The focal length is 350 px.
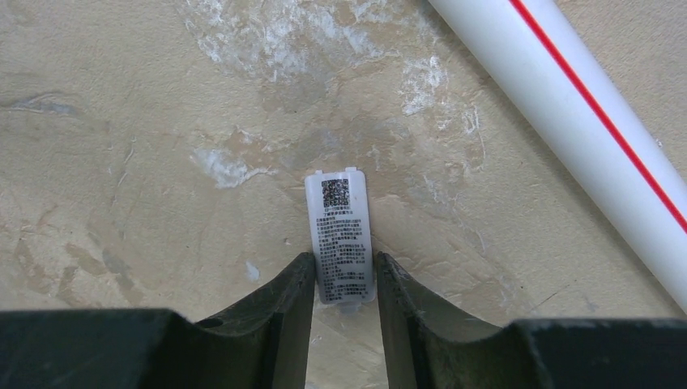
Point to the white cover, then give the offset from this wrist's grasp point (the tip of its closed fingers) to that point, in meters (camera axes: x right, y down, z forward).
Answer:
(340, 219), offset (-0.002, -0.018, -0.007)

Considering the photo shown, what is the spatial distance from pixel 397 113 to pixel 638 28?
8.9cm

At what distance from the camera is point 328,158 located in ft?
0.453

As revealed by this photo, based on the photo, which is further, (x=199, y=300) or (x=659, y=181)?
(x=199, y=300)

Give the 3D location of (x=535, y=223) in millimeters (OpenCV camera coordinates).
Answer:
(77, 10, 146)

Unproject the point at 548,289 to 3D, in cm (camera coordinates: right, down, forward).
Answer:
(8.9, 4.0, 15.6)

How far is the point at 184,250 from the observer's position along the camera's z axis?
0.152 metres

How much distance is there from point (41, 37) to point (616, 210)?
0.701 feet

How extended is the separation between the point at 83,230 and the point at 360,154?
123 mm

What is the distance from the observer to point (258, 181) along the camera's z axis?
141 millimetres

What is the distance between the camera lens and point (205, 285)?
0.515 feet

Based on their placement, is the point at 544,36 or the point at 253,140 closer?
the point at 544,36

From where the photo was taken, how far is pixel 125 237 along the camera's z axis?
0.150 m

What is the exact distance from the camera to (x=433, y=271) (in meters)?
0.153

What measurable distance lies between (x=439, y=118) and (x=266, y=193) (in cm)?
7.4

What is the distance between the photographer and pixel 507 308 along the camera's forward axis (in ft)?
0.522

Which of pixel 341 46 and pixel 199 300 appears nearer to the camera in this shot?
pixel 341 46

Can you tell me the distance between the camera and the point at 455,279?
0.155 metres
